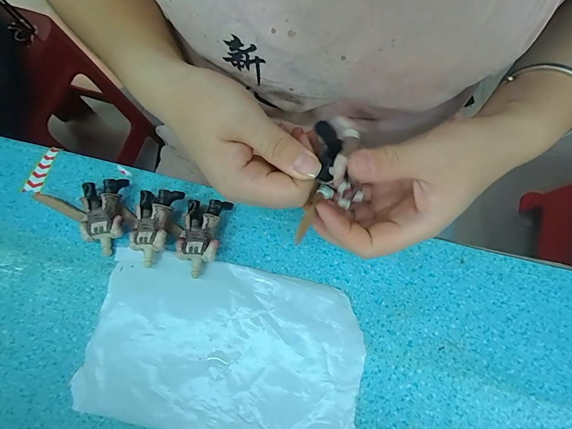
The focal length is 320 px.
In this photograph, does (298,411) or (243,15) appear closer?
(243,15)

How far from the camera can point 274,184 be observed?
18.7cm

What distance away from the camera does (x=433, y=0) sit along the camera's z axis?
6.19 inches

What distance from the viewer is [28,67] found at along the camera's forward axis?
633mm

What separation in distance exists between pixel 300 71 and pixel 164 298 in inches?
7.47

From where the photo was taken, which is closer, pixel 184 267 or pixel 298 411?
pixel 298 411

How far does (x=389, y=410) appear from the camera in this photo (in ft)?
0.715

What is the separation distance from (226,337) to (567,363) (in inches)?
9.54

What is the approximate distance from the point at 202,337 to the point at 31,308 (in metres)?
0.134

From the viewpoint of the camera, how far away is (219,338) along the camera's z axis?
0.235m

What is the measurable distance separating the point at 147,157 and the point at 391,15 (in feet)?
3.244

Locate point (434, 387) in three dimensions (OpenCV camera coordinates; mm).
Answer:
(103, 120, 221)

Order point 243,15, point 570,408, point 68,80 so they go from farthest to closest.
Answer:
point 68,80, point 570,408, point 243,15

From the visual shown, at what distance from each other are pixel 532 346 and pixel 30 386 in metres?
0.359

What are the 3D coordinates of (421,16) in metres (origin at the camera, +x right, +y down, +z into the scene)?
(0.069, -0.101, 0.162)

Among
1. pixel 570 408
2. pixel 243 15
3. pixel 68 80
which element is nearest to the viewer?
pixel 243 15

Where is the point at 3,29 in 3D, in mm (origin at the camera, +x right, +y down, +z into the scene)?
(-534, -350, 605)

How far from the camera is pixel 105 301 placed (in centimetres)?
24.5

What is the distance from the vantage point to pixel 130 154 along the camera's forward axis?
0.970 metres

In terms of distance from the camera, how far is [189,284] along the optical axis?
0.248m

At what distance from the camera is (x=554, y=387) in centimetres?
22.0

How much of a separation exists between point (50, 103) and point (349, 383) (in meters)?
0.804

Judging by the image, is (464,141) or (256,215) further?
(256,215)
